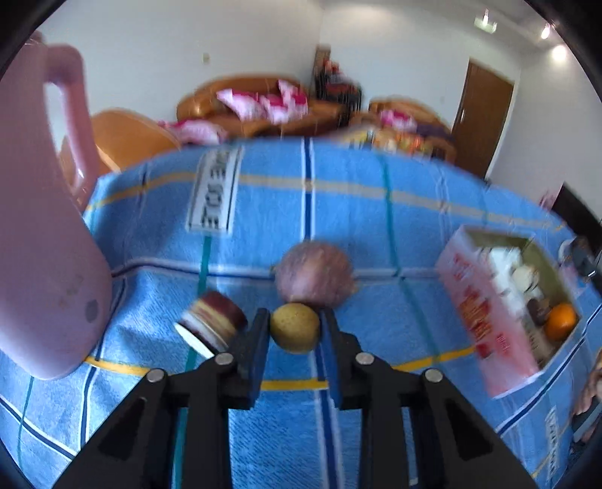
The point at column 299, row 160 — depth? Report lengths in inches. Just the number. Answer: 7.4
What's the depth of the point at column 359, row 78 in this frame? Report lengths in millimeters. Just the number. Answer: 2945
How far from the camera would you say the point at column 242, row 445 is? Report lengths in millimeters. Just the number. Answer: 84
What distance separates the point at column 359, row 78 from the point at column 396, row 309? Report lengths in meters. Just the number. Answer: 4.290
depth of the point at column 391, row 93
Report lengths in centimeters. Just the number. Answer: 287.3
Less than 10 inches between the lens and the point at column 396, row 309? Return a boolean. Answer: True
